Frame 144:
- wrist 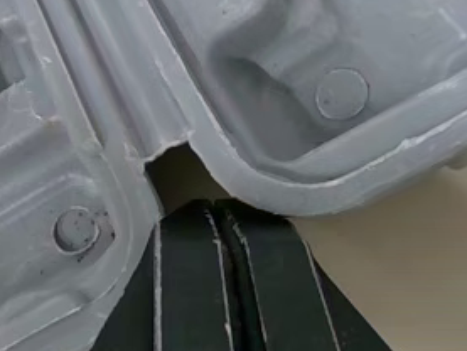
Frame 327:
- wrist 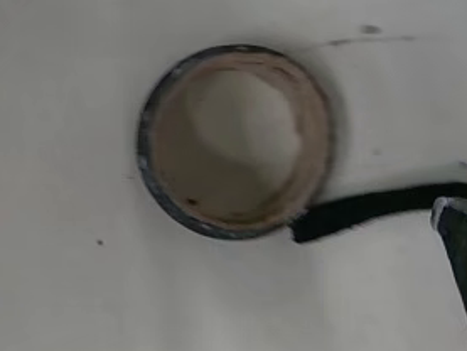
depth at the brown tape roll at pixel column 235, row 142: 15.7 cm.
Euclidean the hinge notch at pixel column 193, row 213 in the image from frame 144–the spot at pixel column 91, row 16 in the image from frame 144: 3.6 cm.
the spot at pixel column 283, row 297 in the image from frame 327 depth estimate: 16.0 cm.
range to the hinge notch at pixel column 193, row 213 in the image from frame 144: 9.4 cm.
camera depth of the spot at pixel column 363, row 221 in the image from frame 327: 16.4 cm.
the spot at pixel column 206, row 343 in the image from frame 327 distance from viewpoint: 15.6 cm.
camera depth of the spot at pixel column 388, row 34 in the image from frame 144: 10.5 cm.
